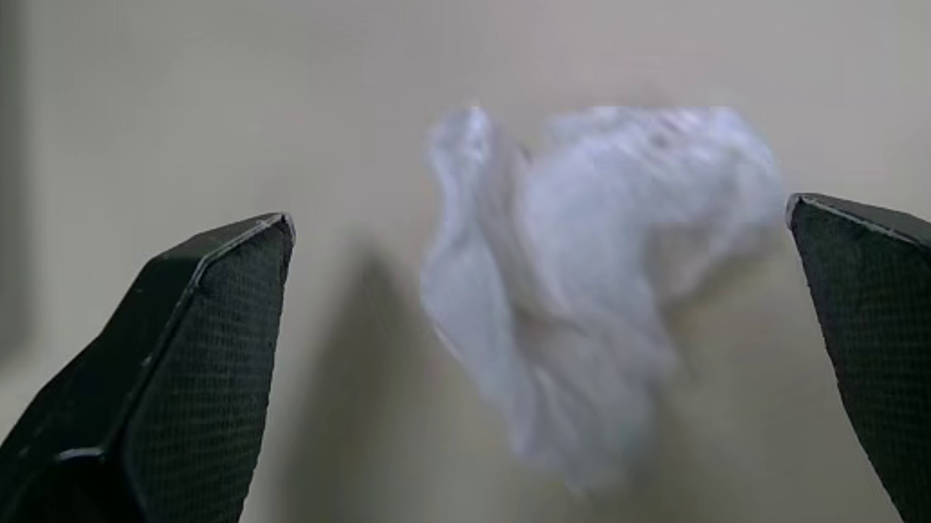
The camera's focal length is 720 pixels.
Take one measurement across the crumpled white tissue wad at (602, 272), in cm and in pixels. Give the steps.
Physical size ~ 6.1 cm
Opposite edges: (599, 488), (606, 107)
Size in the image = sqrt((606 - 599)**2 + (488 - 107)**2) = 381 px
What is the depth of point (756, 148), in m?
0.120
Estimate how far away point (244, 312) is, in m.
0.081
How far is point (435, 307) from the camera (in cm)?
10.4
